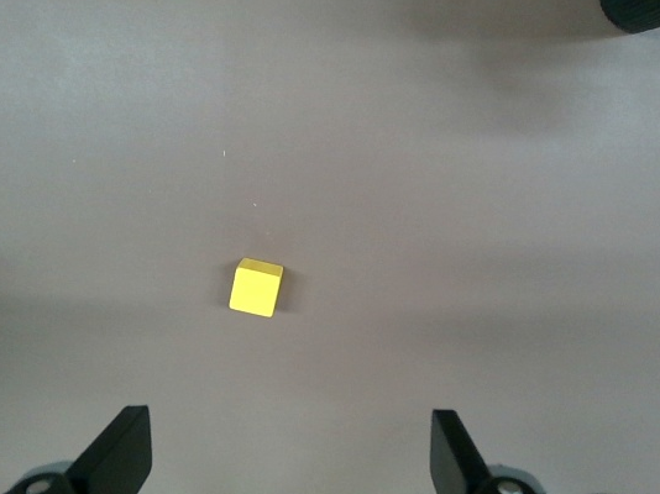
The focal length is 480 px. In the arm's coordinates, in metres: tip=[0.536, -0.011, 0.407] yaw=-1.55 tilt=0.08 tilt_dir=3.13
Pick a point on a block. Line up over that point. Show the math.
Block: at (256, 282)
Where the gripper would land: (315, 230)
Offset right in the picture ≈ -0.065 m
Offset up in the picture ≈ -0.050 m
Picture right, in the arm's axes = (cos(yaw), sin(yaw)) = (cos(-1.55), sin(-1.55)) = (0.021, -1.000)
Picture up, in the arm's axes = (-sin(yaw), cos(yaw)) = (1.000, 0.021)
Move = offset right × picture right + offset up × picture up = -0.065 × (0.021, -1.000) + (-0.050) × (1.000, 0.021) = (-0.051, 0.064) m
Target = tip + move = (0.536, -0.011) + (-0.051, 0.064) = (0.485, 0.053) m
Length of the move = √((-0.051)² + 0.064²) = 0.082 m
Lined up before the move (within 0.02 m)? 0.082 ≥ 0.02, so no
